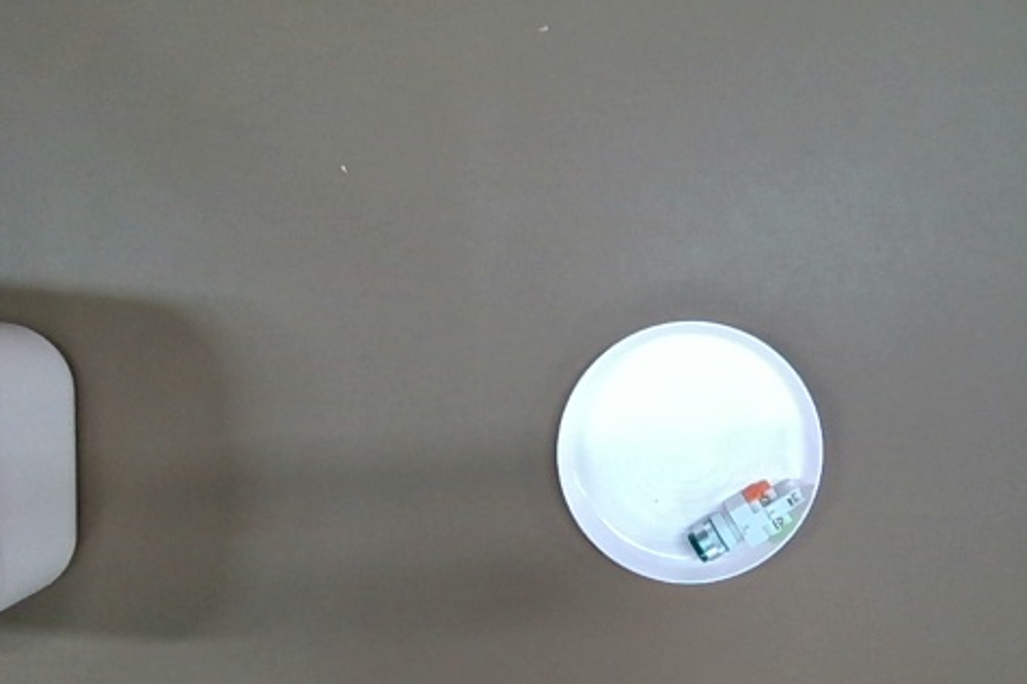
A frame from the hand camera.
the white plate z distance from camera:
590 mm
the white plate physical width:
184 mm
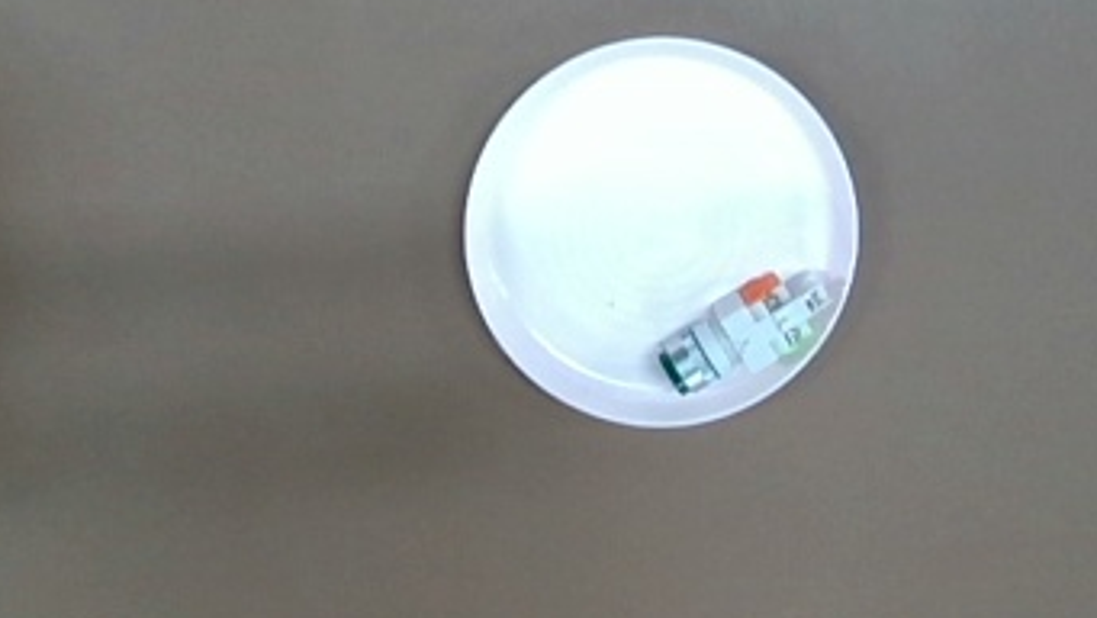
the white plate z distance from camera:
595 mm
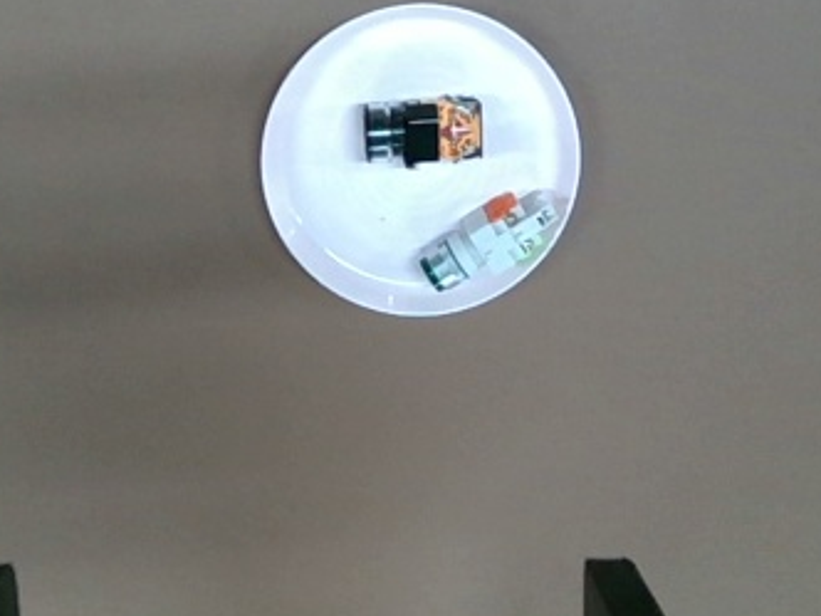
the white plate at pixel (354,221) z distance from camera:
579 mm
